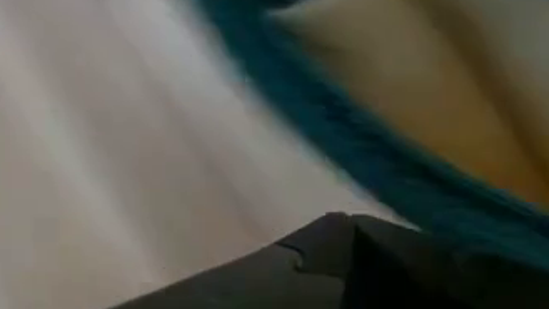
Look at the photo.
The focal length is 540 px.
For this image, determine the depth of pixel (59, 4).
17.5 centimetres
Distance of pixel (99, 306) from the lens?
16.5 centimetres
Distance from pixel (4, 196) to pixel (424, 268)?
14.4 centimetres
Is pixel (319, 30) less than 42 centimetres away from where the picture was taken? Yes or no?
yes
camera to pixel (40, 271) distance pls
16.6 centimetres
How far off is pixel (424, 268) from whoever took this picture?
6.6 centimetres
How far does the camera sit from pixel (312, 154)?
17.0 centimetres
